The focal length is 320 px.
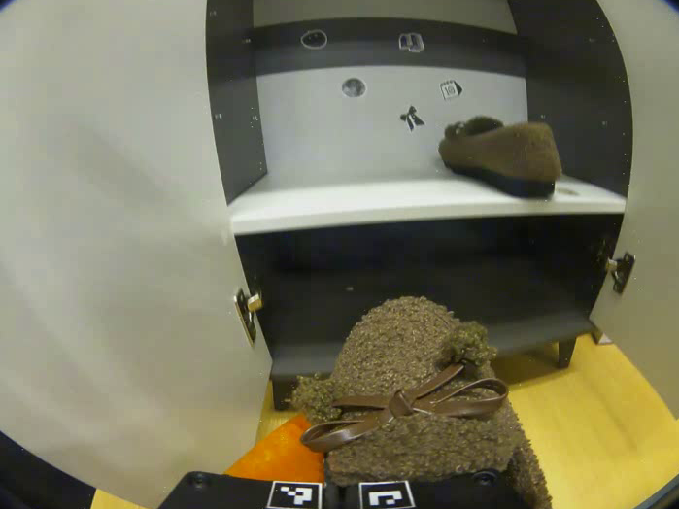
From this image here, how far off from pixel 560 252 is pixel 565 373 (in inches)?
9.49

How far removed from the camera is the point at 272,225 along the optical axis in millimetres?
293

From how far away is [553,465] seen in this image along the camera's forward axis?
24.2 centimetres

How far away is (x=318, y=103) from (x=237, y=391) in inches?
18.65

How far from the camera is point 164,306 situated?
154 mm

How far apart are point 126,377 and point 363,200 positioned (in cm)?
26.7

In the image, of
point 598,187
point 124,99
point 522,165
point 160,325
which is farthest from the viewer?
point 598,187

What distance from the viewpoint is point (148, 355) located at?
131 mm

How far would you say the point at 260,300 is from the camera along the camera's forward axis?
0.30 meters

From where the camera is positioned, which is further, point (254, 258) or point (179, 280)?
point (254, 258)

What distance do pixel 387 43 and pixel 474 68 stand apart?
0.16 m

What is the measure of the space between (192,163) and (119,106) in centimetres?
8.9

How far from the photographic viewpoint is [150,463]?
10.1cm

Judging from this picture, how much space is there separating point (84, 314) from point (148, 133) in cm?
11.4

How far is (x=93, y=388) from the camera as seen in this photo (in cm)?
8.6

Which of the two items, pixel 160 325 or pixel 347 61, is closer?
pixel 160 325

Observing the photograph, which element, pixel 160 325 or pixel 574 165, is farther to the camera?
pixel 574 165

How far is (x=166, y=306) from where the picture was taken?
0.16 meters

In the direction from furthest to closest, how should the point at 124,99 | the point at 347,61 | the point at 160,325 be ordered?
the point at 347,61 → the point at 160,325 → the point at 124,99

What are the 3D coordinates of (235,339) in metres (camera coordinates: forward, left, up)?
(0.251, 0.091, -0.084)

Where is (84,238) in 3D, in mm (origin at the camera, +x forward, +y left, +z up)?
(95, 104, 9)

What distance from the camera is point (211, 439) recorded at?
17.1 centimetres

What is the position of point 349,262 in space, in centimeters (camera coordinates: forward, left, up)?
(53.9, -1.7, -1.6)
